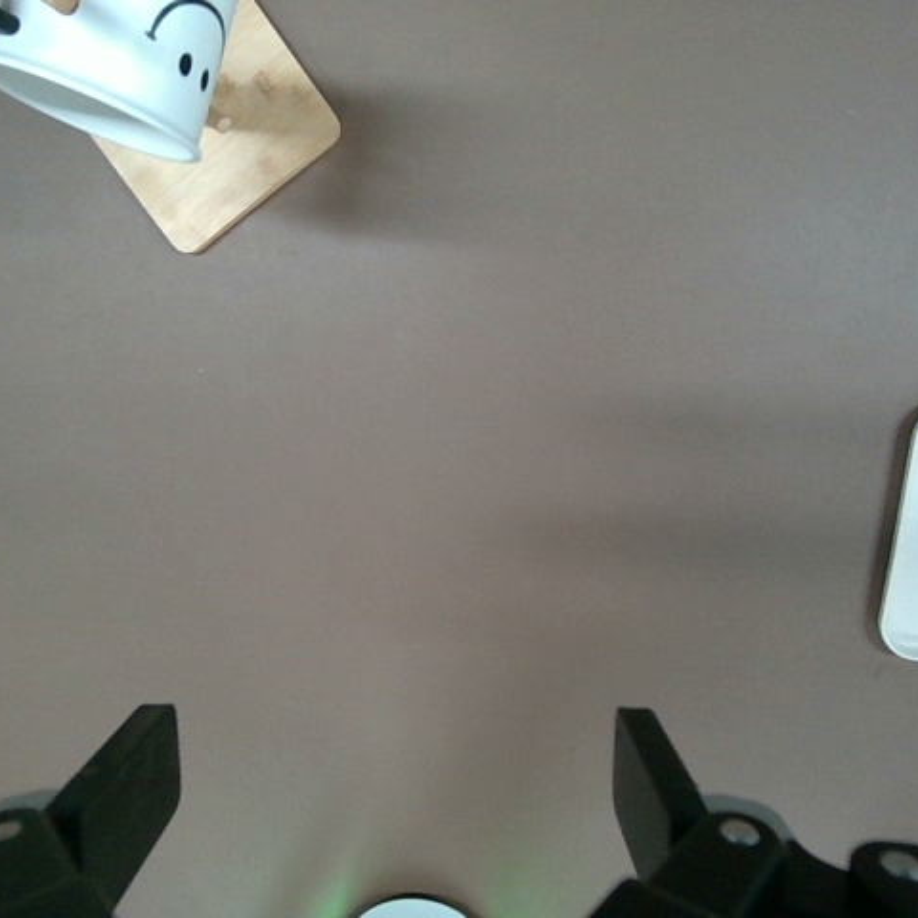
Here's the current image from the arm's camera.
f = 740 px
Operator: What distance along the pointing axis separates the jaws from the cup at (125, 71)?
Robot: 14.5 cm.
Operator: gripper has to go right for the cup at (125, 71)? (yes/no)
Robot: No.
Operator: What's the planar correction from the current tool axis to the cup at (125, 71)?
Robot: 11.6 cm left; 20.7 cm up.
